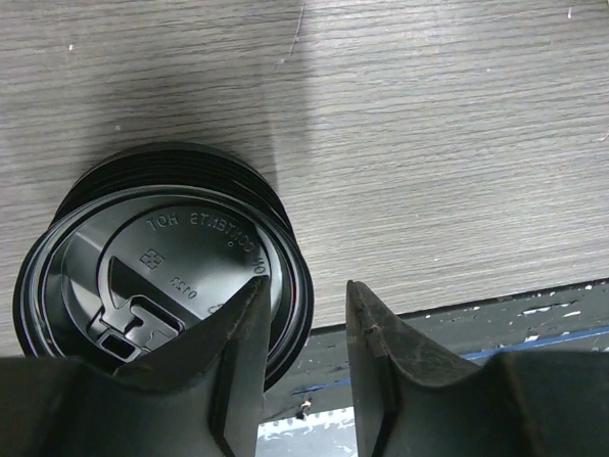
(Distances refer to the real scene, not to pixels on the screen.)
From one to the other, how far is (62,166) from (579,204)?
0.819ft

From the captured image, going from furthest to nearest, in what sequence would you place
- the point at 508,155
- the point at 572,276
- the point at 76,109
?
the point at 572,276 → the point at 508,155 → the point at 76,109

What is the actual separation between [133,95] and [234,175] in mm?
46

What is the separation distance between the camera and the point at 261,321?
0.357ft

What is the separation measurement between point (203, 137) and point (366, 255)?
106 millimetres

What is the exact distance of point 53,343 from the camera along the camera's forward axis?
143mm

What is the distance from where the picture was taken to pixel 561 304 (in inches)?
11.92

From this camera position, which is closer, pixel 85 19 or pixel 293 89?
pixel 85 19

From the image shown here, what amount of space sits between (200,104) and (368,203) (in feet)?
0.292

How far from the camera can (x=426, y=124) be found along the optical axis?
183 mm

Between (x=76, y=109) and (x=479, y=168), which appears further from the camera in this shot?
(x=479, y=168)

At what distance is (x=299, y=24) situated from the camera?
0.148m

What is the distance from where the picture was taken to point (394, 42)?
15.7 cm

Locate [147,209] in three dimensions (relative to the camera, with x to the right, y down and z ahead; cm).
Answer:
(-4.8, -0.6, 13.6)

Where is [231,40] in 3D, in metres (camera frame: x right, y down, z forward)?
(-0.024, -0.063, 0.148)

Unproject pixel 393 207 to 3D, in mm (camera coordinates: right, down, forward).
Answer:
(43, -10, 213)

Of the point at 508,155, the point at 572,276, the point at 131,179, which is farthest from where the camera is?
the point at 572,276

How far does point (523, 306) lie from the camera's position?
11.58 inches

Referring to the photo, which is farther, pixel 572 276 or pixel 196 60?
pixel 572 276

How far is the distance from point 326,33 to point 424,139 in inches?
2.52

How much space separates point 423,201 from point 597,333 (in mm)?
228

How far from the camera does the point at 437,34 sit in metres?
0.158

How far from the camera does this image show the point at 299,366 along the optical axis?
0.297 m
